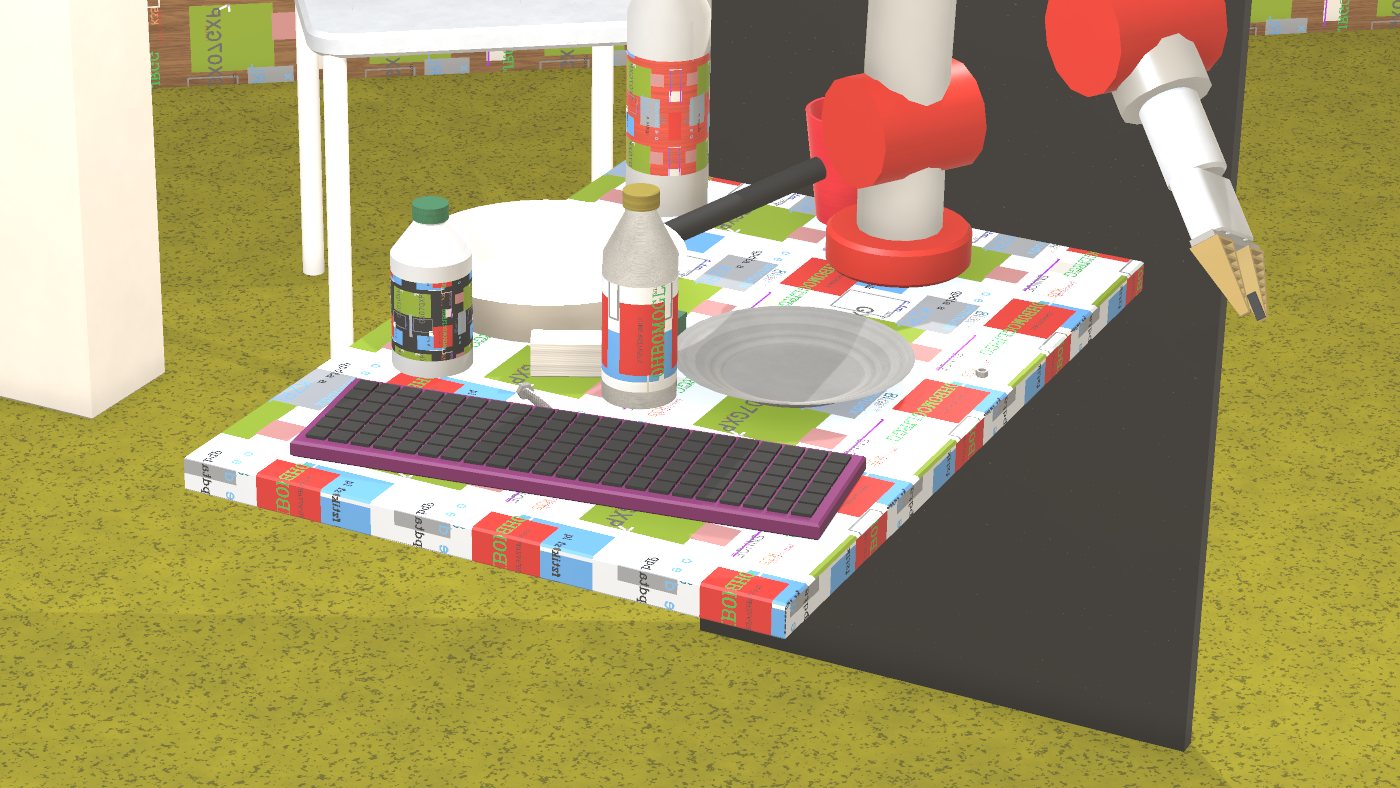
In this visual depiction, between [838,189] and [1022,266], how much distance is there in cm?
18.5

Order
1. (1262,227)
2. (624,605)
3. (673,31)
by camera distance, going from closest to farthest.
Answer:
(673,31) < (624,605) < (1262,227)

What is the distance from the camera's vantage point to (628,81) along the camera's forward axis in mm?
3361

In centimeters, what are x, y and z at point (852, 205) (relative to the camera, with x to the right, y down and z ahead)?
(13.7, -16.9, 332.6)

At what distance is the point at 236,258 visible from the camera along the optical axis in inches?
191.25

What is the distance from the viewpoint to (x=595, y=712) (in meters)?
3.78

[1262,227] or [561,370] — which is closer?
[561,370]

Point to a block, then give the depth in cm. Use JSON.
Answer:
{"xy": [566, 353], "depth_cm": 305.0}

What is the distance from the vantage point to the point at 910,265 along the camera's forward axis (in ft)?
10.61

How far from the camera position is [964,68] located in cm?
323.9

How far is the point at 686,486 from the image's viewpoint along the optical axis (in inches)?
111.73

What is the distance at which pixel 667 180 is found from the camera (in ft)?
11.07

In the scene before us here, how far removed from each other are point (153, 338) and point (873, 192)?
1.48 meters

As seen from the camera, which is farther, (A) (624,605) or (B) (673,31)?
(A) (624,605)

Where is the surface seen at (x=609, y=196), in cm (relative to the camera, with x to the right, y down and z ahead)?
(-8.4, -18.3, 343.2)

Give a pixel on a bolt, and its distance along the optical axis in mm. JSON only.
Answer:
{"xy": [530, 395], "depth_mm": 3005}

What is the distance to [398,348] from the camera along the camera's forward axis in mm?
3057

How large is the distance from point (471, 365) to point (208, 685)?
0.86 meters
